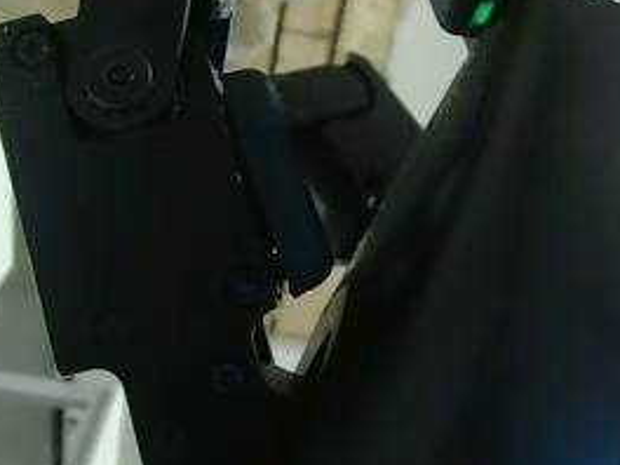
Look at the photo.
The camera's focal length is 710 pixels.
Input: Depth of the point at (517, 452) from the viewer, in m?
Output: 0.056 m
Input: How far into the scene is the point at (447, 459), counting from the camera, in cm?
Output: 5.7 cm
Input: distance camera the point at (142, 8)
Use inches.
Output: 3.0 in
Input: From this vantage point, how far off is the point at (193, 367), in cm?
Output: 7.6 cm
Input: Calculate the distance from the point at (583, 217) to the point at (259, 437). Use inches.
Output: 1.6 in
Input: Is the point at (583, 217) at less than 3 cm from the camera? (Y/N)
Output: N
